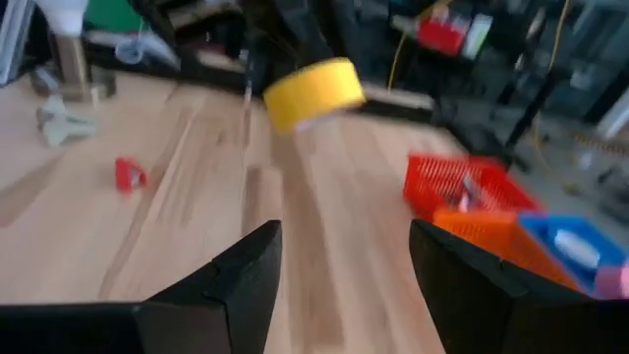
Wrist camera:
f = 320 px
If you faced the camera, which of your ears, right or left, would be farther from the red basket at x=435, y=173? right
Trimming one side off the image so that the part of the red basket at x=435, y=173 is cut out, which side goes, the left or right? right
